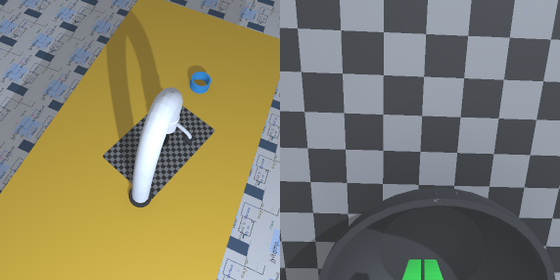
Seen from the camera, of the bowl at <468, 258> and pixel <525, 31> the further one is the bowl at <468, 258>.
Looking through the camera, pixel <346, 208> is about 17.9 centimeters away.
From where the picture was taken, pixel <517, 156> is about 17.2 centimeters away.
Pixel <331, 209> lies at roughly 17.9 centimeters from the camera.
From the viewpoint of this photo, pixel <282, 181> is 17.3 centimeters away.
